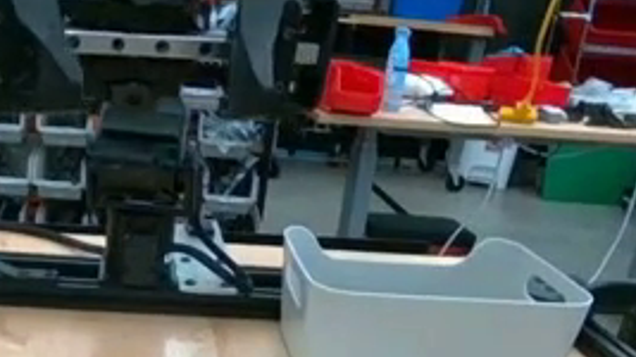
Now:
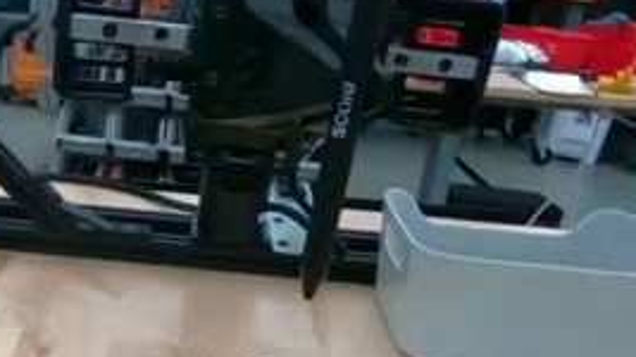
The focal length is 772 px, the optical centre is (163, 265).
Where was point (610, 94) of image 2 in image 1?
[511, 123]
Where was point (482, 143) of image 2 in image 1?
[399, 172]
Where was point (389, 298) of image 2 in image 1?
[292, 333]
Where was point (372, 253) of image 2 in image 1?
[277, 289]
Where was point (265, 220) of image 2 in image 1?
[171, 260]
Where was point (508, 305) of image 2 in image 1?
[402, 336]
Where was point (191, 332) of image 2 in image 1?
out of view
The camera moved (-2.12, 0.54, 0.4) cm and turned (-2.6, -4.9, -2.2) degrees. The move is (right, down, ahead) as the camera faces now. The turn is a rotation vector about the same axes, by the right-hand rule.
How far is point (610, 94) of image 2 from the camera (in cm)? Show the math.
In image 1: (511, 123)
Lens distortion: small
Without the rotation = (511, 123) rotated by (2.6, 4.9, 2.2) degrees = (604, 95)
Parallax in x = 604 - 610 = -6 px, too small to triangulate
Estimated depth ≈ 214.8 cm
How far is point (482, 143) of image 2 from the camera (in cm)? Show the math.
In image 1: (399, 172)
Lens distortion: small
Without the rotation = (399, 172) rotated by (2.6, 4.9, 2.2) degrees = (479, 144)
Parallax in x = 479 - 482 = -3 px, too small to triangulate
Estimated depth ≈ 442.6 cm
